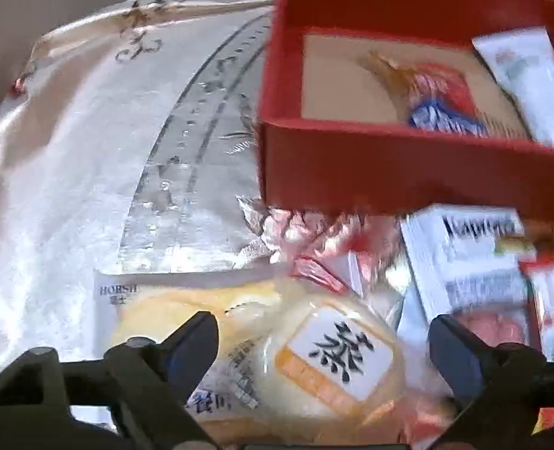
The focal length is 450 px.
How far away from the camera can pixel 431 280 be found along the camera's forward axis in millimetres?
202

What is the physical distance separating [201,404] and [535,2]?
37.1 centimetres

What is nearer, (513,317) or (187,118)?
(513,317)

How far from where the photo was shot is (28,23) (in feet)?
1.001

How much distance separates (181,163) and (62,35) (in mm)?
172

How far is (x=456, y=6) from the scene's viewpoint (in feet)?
0.991

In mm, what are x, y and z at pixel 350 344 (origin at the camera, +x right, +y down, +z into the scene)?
(25, 42, 150)

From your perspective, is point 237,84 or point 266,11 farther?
point 266,11

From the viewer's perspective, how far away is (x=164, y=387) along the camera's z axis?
0.080 metres

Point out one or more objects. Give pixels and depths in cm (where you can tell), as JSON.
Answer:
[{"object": "round bun", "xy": [338, 359]}, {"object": "red box", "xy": [440, 174], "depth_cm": 21.0}]

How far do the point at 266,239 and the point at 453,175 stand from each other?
4.11 inches

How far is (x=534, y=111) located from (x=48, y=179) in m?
0.334

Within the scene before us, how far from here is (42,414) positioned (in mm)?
66

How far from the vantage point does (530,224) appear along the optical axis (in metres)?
0.244

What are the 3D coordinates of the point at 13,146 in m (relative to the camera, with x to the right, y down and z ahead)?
(-0.176, -0.051, 0.253)

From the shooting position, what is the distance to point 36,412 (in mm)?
67

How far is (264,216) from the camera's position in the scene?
0.246m

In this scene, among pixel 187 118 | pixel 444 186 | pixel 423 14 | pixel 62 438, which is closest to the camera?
pixel 62 438
